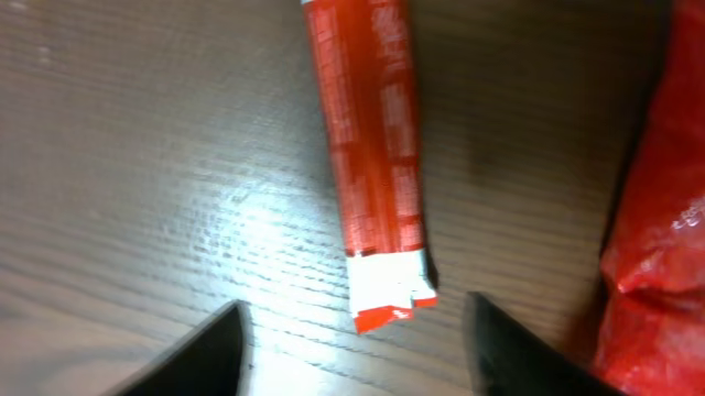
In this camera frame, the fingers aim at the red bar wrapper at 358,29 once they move up.
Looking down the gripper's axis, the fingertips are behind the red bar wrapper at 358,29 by 2 inches.
